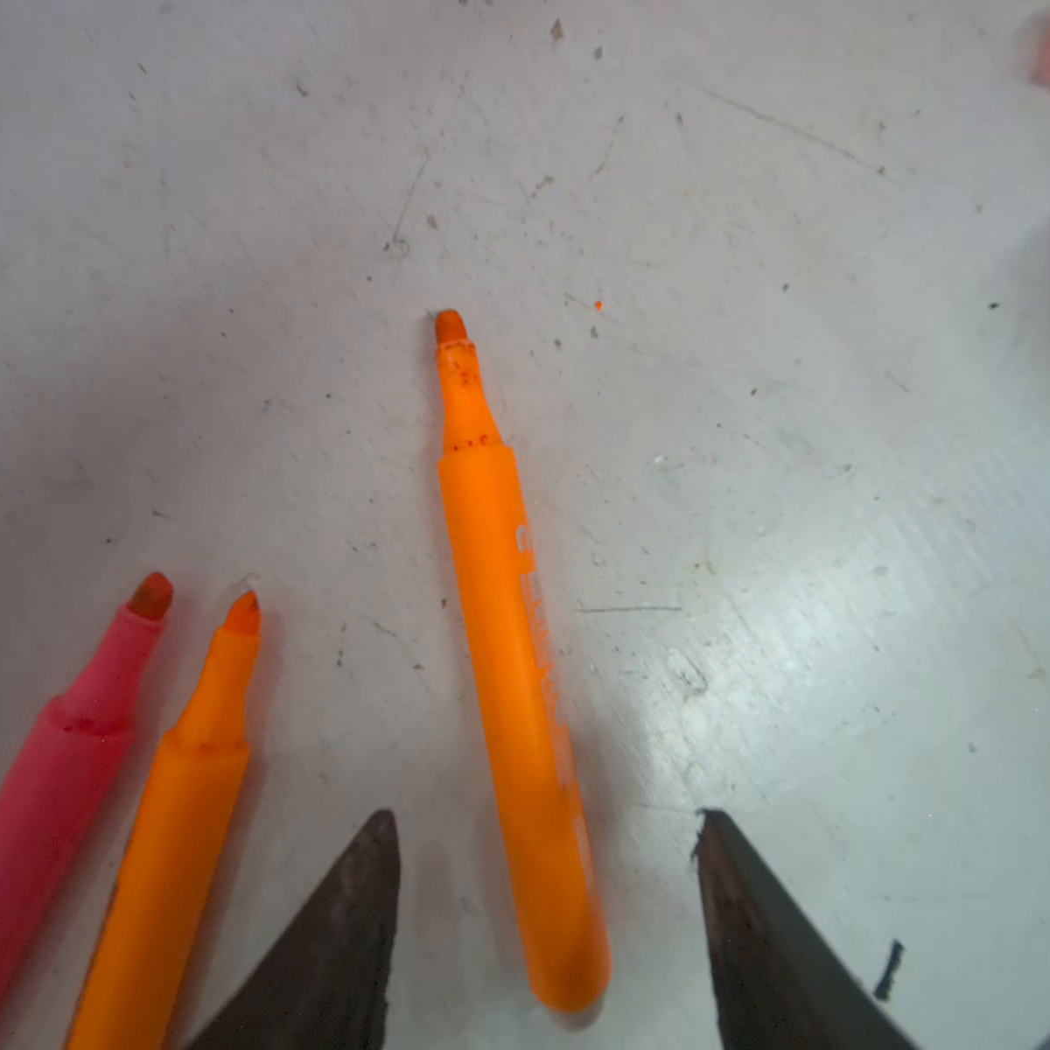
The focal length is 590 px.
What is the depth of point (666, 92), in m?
0.124
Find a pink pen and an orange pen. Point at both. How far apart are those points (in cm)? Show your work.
Pink pen: at (2, 887), depth ~ 10.0 cm
Orange pen: at (538, 800), depth ~ 10.0 cm
Gap across the image ~ 9.3 cm
Depth gap = 10.0 - 10.0 = 0.0 cm
Distance = sqrt(gap across the image**2 + depth gap**2) = sqrt(9.3**2 + 0.0**2) = 9.3 cm
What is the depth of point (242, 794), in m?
0.112
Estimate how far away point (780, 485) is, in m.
0.121
